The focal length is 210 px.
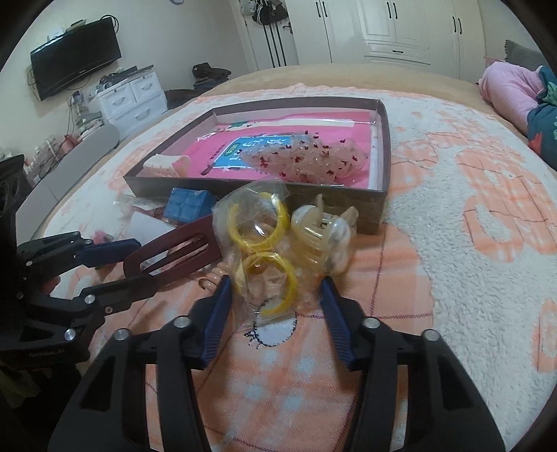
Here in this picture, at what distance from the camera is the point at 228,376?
8.8cm

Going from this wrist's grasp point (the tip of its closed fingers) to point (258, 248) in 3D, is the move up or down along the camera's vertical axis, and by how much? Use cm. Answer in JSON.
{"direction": "up", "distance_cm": 2.6}

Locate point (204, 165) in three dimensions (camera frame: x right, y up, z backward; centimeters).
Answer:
(-9.5, 8.3, -26.2)

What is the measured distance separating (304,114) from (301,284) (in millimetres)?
285

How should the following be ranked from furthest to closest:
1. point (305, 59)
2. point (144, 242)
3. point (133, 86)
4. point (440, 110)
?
point (305, 59) > point (133, 86) > point (440, 110) > point (144, 242)

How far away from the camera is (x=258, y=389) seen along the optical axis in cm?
8.1

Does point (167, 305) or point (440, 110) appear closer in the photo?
point (167, 305)

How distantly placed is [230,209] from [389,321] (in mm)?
112

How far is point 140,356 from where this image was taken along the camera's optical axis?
5.8 cm

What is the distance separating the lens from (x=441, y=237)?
118 mm

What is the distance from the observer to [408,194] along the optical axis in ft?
0.51

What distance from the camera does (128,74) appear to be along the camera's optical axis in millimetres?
947

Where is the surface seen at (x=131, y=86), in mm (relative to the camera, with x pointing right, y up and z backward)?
(-1044, 1025, -1013)

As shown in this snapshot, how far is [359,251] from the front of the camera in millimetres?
131

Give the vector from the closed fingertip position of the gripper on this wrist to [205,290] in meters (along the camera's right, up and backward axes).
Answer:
(-0.048, -0.005, -0.003)

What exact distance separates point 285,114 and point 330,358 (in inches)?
13.27

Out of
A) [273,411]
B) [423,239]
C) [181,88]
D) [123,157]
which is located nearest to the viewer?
[273,411]

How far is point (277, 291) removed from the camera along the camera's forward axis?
0.11 metres

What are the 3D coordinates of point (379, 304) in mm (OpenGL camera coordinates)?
(56, -42, -102)

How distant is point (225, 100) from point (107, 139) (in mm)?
1005

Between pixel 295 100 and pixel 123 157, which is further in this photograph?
pixel 123 157

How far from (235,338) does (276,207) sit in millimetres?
78

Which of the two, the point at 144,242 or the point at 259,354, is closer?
the point at 259,354

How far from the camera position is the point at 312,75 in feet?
2.31

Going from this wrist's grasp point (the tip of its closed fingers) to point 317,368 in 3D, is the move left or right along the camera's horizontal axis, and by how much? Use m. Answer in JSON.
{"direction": "right", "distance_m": 0.019}

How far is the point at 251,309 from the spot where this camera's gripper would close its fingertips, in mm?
24

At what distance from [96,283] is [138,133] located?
2.306 ft
